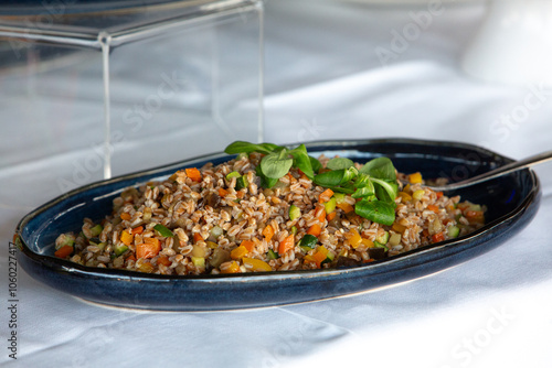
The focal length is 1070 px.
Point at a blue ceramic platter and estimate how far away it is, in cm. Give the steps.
Location: (286, 284)
Opposite edges: (25, 267), (538, 201)
Size in the image = √((538 − 25)² + (267 − 201)²) = 517 px
Physical size ≈ 33.7 cm
Depth = focal length × physical size ÷ size in the image = 1070 × 33.7 ÷ 517 = 69.7 cm
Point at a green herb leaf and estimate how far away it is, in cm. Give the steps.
Location: (375, 212)
Opposite edges: (354, 205), (394, 216)
Size in the image = √((394 − 354)² + (216 − 205)²) = 41 px
Physical size ≈ 2.8 cm
Depth = focal length × physical size ÷ size in the image = 1070 × 2.8 ÷ 41 = 73.1 cm
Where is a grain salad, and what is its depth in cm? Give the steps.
Location: (271, 215)
Opposite edges: (55, 241), (479, 205)
Size in the image = √((479 − 55)² + (241 − 205)²) = 426 px
Physical size ≈ 29.4 cm
Depth = focal length × physical size ÷ size in the image = 1070 × 29.4 ÷ 426 = 73.8 cm
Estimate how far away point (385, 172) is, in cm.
80.2
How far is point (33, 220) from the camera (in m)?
0.752
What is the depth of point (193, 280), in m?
0.659
